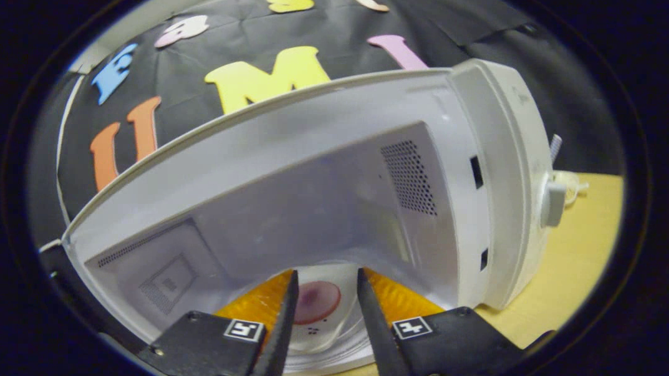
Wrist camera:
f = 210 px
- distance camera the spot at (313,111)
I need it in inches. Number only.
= 3.3
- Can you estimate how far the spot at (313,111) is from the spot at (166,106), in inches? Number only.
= 22.6
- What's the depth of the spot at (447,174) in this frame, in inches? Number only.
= 4.1
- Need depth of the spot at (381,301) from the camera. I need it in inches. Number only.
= 3.6
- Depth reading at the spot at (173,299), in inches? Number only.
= 6.0
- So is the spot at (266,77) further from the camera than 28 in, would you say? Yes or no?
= No
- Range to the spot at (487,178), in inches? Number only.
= 4.2
